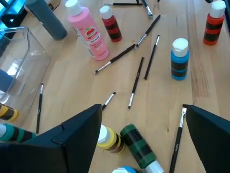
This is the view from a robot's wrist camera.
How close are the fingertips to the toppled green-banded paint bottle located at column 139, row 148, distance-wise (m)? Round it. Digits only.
0.20
